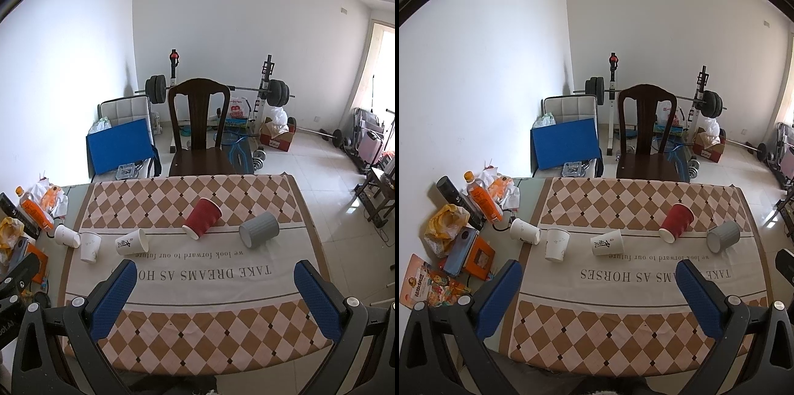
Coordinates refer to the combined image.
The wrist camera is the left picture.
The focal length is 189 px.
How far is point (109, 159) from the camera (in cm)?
111.0
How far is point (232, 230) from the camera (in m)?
0.61
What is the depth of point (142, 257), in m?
0.54
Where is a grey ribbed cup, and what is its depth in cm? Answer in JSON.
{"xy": [259, 229], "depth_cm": 52.9}
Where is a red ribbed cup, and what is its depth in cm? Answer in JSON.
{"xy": [202, 218], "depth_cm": 55.4}
